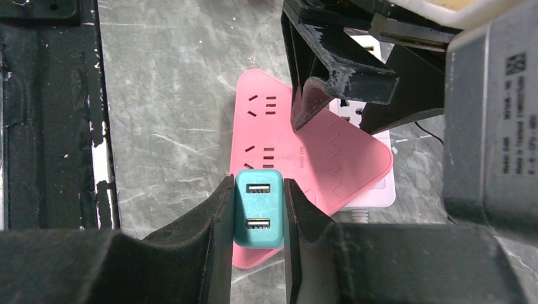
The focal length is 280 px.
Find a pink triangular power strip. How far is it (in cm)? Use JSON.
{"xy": [337, 161], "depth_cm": 19.5}
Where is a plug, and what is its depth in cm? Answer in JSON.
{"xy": [258, 234], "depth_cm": 13.4}
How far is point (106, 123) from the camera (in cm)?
21.1
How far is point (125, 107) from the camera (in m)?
0.218
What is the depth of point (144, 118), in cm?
22.0
